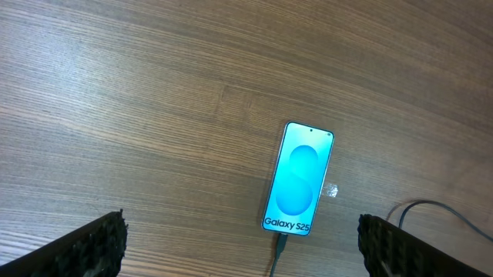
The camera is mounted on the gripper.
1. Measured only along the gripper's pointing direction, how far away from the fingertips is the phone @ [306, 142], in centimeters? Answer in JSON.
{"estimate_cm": 22.2}
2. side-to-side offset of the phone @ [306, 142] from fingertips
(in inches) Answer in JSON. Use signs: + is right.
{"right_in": 3.1}
